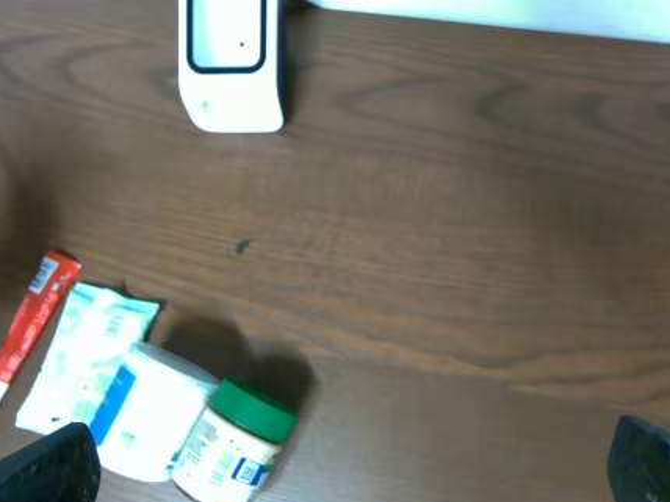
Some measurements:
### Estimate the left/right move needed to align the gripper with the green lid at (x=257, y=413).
left by 2.6 inches

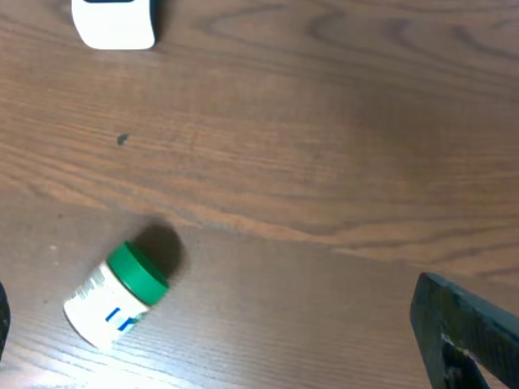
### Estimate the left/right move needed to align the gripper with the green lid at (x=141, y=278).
left by 2.3 inches

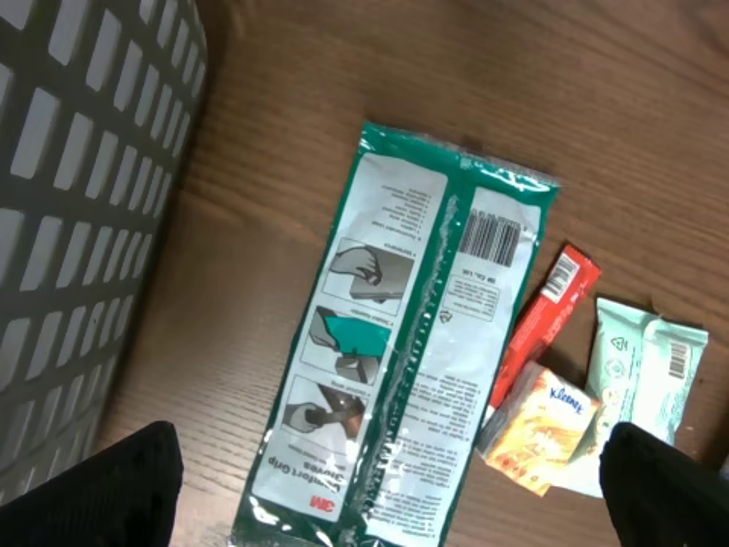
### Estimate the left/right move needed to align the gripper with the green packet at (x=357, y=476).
left by 0.8 inches

